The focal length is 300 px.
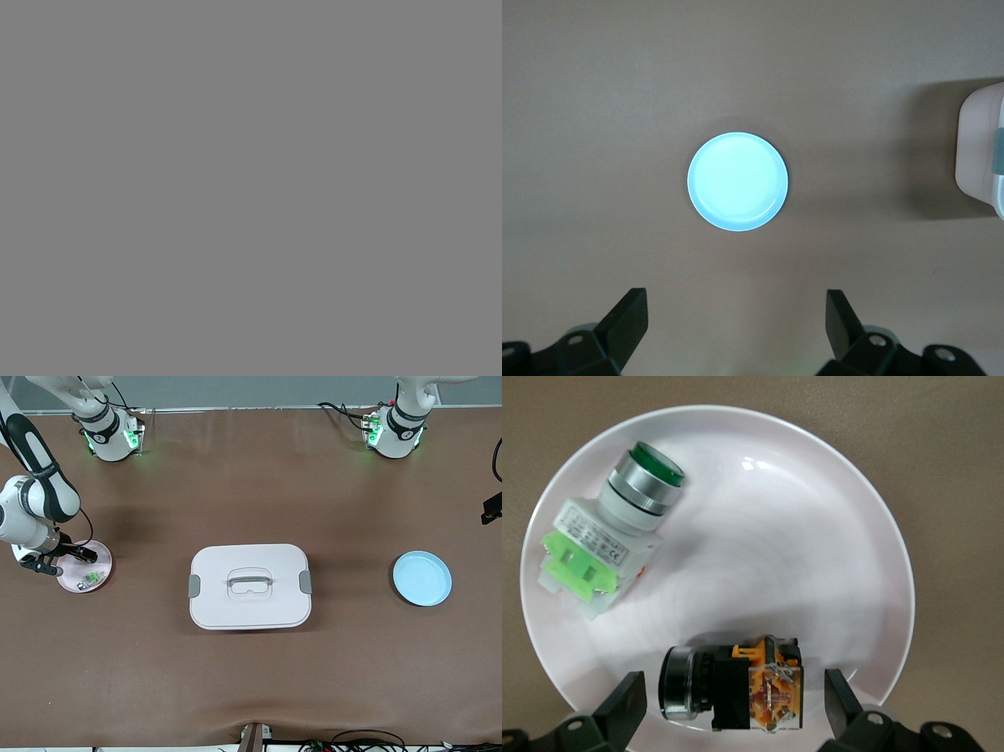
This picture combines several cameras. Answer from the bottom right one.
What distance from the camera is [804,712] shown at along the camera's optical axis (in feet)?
0.541

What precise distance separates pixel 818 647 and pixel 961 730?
0.072 meters

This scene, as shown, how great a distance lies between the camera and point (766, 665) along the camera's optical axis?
0.453ft

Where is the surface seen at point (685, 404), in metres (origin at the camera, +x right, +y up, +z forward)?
(-0.032, 0.073, 0.137)

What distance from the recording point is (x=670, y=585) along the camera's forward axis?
15.7 cm

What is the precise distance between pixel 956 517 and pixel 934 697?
3.87 inches

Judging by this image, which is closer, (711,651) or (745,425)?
(745,425)

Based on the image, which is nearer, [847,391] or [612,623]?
[847,391]

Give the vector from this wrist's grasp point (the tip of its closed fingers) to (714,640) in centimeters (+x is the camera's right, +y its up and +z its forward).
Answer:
(-1.1, 1.9, 0.0)

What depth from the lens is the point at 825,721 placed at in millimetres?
159

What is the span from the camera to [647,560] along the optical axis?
5.80 inches

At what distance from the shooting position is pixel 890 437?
0.133m

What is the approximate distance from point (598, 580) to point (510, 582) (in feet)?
0.260

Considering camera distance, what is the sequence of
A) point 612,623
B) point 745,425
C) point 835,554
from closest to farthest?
point 745,425 → point 835,554 → point 612,623

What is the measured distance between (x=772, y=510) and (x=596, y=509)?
77 millimetres

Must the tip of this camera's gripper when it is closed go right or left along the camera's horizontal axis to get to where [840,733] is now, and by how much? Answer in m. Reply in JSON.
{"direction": "right", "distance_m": 0.045}

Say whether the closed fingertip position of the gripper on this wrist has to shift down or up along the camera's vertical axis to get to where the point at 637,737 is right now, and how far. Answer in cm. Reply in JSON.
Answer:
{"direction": "down", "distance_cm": 3.7}

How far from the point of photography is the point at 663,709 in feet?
0.452

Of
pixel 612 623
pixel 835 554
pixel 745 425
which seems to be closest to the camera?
pixel 745 425

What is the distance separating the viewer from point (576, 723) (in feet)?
0.338

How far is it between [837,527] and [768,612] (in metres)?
0.054

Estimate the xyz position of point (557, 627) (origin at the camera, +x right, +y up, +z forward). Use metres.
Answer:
(-0.103, -0.033, 0.156)

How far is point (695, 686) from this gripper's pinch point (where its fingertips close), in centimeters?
2.9

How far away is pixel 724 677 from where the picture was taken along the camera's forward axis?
0.140m

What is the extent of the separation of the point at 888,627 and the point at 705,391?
0.137 m

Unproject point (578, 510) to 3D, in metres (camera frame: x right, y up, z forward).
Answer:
(-0.071, 0.022, 0.122)
